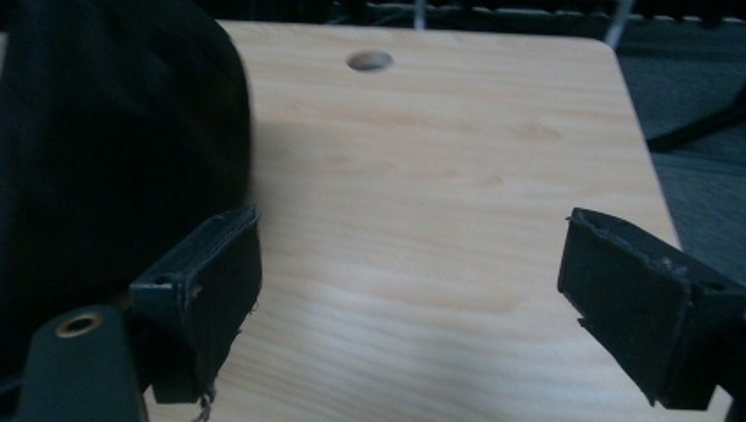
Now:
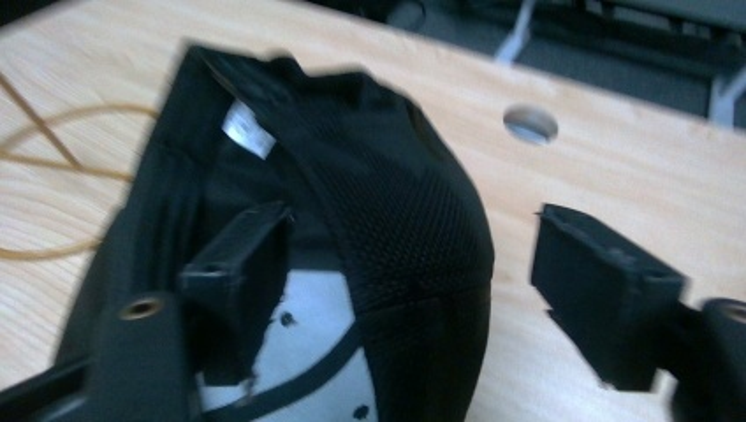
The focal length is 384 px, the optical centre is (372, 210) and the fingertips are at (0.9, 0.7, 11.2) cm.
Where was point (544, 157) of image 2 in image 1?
[380, 79]
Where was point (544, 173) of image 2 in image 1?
[380, 89]
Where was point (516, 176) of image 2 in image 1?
[356, 95]
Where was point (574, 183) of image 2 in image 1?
[404, 91]
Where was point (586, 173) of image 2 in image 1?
[415, 83]
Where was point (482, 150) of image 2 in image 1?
[329, 84]
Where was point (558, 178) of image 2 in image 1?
[391, 90]
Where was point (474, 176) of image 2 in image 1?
[318, 101]
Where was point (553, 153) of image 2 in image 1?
[388, 76]
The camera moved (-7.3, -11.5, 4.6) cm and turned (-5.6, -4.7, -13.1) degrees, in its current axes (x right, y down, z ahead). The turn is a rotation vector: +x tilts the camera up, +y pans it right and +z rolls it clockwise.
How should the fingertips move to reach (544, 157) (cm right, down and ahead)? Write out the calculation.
Same point in image 1: (380, 79)
Lens distortion: small
Without the rotation = (380, 79) rotated by (5.6, 4.7, 13.1) degrees = (448, 44)
Parallax in y = 44 - 157 = -113 px
Pixels from centre = 44 - 210 = -166 px
Depth = (focal length × move down - pixels from centre × move ahead) / parallax = (384 × (-11.5) - (-166) × 4.6) / (-113) = (-4416 - (-763.6)) / (-113) = -3652.4 / (-113) = 32.3 cm
Right of the camera = (x - centre x) × depth / focal length = (544 - 372) × 32.3 / 384 = 14.5 cm
Down from the camera = (y - centre y) × depth / focal length = (157 - 210) × 32.3 / 384 = -4.5 cm
From the fingertips = (right, down, depth) - fingertips = (14.5, -4.5, 32.3) - (0.9, 0.7, 11.2) = (13.6, -5.2, 21.1) cm
Would the fingertips close on that exact spot? no
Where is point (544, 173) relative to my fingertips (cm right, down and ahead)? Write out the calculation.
Same point in image 1: (380, 89)
Lens distortion: small
Without the rotation = (380, 89) rotated by (5.6, 4.7, 13.1) degrees = (445, 54)
Parallax in y = 54 - 173 = -119 px
Pixels from centre = 54 - 210 = -156 px
Depth = (focal length × move down - pixels from centre × move ahead) / parallax = (384 × (-11.5) - (-156) × 4.6) / (-119) = (-4416 - (-717.6)) / (-119) = -3698.4 / (-119) = 31.1 cm
Right of the camera = (x - centre x) × depth / focal length = (544 - 372) × 31.1 / 384 = 13.9 cm
Down from the camera = (y - centre y) × depth / focal length = (173 - 210) × 31.1 / 384 = -3.0 cm
From the fingertips = (right, down, depth) - fingertips = (13.9, -3.0, 31.1) - (0.9, 0.7, 11.2) = (13.0, -3.7, 19.9) cm
Would the fingertips close on that exact spot? no
